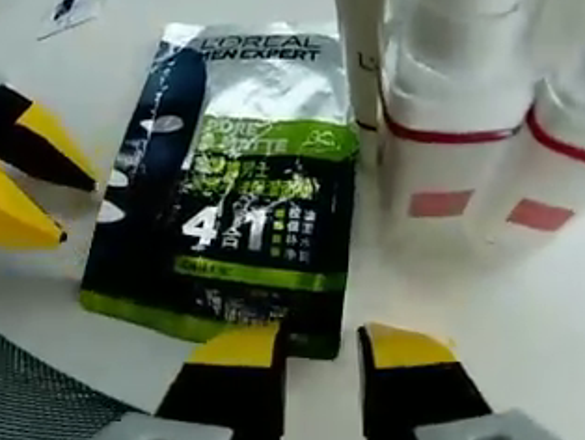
**Question:** depth from camera for point <308, 12>
Report lengths in inches. No need to be exact. Just the number.
**Answer:** 8

**Question:** Of point <438, 370> and point <490, 125>, which one is farther from the camera?
**Answer:** point <438, 370>

**Question:** How far is point <107, 112> from me, looking through this camera? Report lengths in inches. No need to be exact. Just the number.
**Answer:** 8

